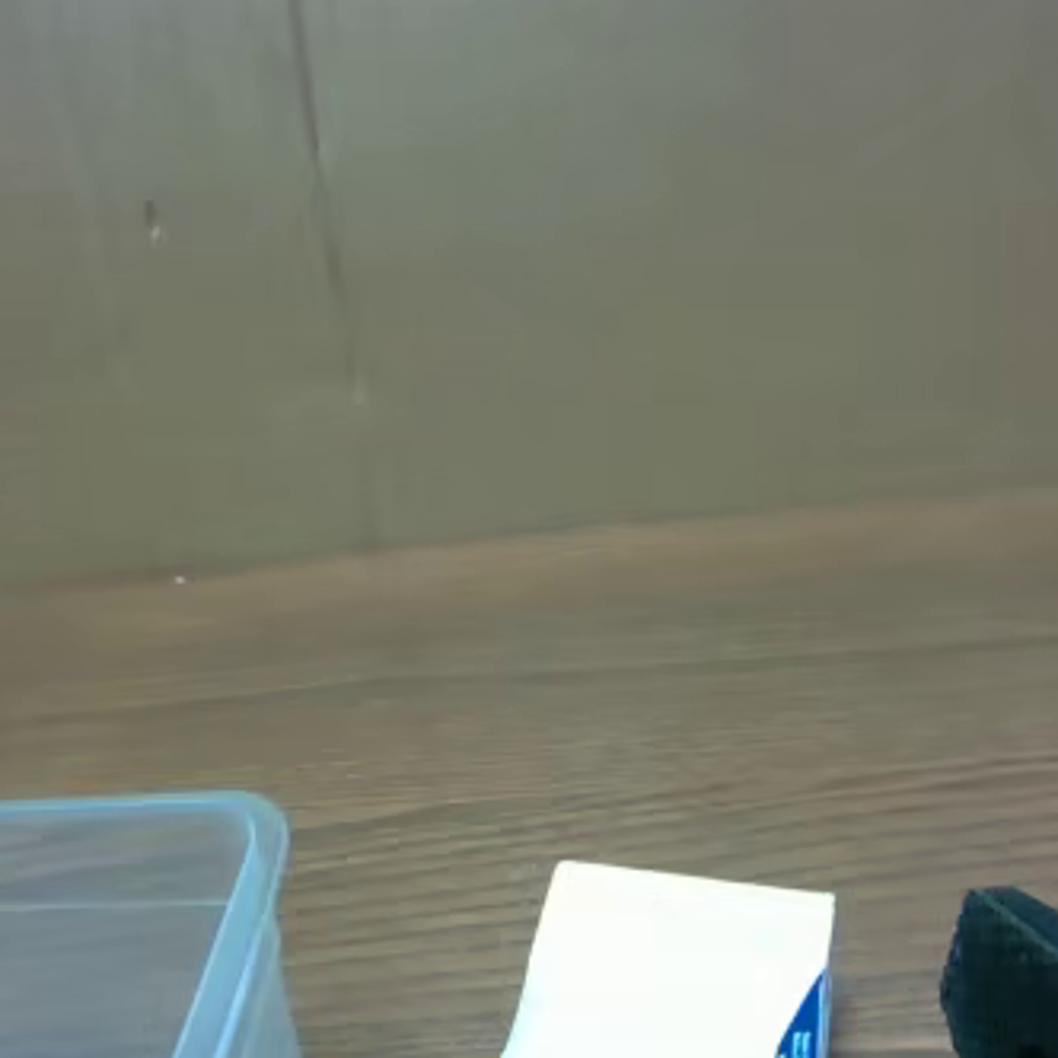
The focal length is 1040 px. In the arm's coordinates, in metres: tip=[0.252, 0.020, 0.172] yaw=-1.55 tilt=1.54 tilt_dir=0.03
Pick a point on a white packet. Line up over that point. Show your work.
White packet: at (664, 1046)
Where the gripper would land: below the picture
Error right in the picture ≈ 0.032 m
Error up in the picture ≈ 0.106 m
Picture right, in the arm's axes = (cos(yaw), sin(yaw)) = (cos(-1.55), sin(-1.55)) = (0.021, -1.000)
Picture up, in the arm's axes = (-sin(yaw), cos(yaw)) = (1.000, 0.021)
Move = error right · picture right + error up · picture up = 0.032 · (0.021, -1.000) + 0.106 · (1.000, 0.021) = (0.107, -0.030) m
Target = tip + move = (0.252, 0.020) + (0.107, -0.030) = (0.359, -0.010) m
Distance to move = √(0.107² + (-0.030)²) = 0.111 m
Lined up before the move (within 0.02 m)? 0.111 ≥ 0.02, so no
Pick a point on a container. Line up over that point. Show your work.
Container: at (125, 1027)
Where the gripper would land: below the picture
Error right in the picture ≈ -0.125 m
Error up in the picture ≈ 0.151 m
Picture right, in the arm's axes = (cos(yaw), sin(yaw)) = (cos(-1.55), sin(-1.55)) = (0.021, -1.000)
Picture up, in the arm's axes = (-sin(yaw), cos(yaw)) = (1.000, 0.021)
Move = error right · picture right + error up · picture up = -0.125 · (0.021, -1.000) + 0.151 · (1.000, 0.021) = (0.148, 0.128) m
Target = tip + move = (0.252, 0.020) + (0.148, 0.128) = (0.400, 0.148) m
Distance to move = √(0.148² + 0.128²) = 0.196 m
Lined up before the move (within 0.02 m)? 0.196 ≥ 0.02, so no
